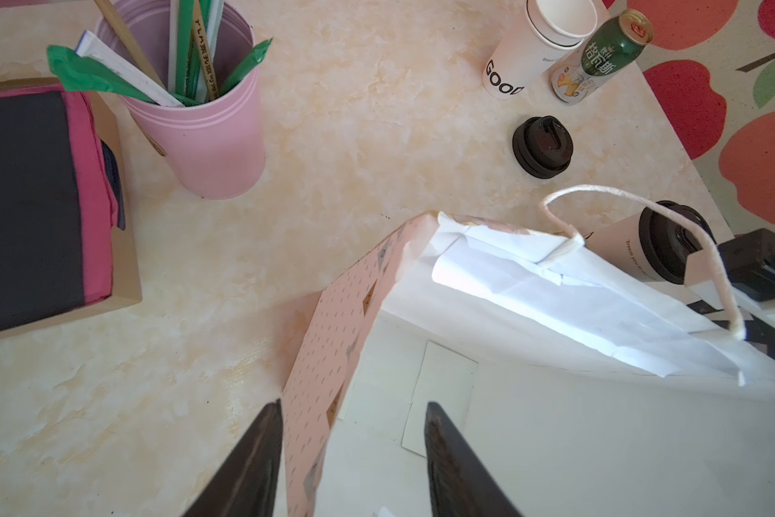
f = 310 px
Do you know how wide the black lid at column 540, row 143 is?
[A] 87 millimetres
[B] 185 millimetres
[A]

